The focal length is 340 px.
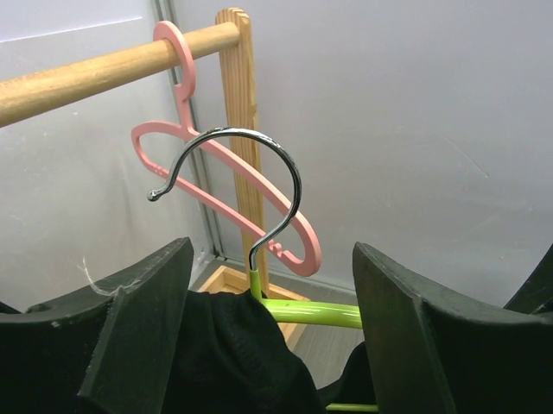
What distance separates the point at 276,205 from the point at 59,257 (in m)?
0.411

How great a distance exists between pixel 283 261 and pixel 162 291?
0.838ft

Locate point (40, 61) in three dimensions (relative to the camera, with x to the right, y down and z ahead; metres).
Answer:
(-0.320, -0.199, 0.453)

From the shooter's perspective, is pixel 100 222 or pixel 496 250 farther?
pixel 496 250

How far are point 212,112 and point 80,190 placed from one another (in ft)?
1.026

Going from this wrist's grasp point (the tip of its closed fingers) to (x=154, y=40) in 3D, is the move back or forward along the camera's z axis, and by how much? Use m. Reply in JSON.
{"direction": "forward", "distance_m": 0.213}

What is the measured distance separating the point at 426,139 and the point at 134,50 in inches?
18.82

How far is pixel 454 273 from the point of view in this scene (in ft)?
2.326

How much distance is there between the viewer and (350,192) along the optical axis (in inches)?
27.63

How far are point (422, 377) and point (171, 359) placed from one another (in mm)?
86

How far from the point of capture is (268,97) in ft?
2.156

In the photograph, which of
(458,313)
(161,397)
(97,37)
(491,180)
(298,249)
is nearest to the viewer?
(458,313)

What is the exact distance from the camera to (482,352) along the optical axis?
0.057m

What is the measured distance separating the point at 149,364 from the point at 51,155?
0.503 m

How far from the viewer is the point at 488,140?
545 mm

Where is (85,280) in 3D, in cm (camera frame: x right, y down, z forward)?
(-33.3, 12.6, 58.6)

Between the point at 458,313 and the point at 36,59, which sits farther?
the point at 36,59

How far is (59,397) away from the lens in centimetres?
6.3

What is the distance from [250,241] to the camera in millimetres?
643

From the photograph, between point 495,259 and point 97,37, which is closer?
point 97,37

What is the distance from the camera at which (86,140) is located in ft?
1.765

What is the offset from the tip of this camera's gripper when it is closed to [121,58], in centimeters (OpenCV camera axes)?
(-13.5, -15.0, 14.7)

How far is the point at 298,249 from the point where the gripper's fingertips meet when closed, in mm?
716

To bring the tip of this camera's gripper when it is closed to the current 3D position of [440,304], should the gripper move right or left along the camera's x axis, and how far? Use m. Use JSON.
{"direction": "right", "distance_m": 0.040}

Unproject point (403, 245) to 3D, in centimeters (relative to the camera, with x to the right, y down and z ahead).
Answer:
(27.0, 7.8, 71.9)

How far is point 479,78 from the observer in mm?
505

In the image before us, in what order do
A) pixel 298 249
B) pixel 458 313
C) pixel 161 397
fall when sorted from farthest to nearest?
pixel 298 249 → pixel 161 397 → pixel 458 313
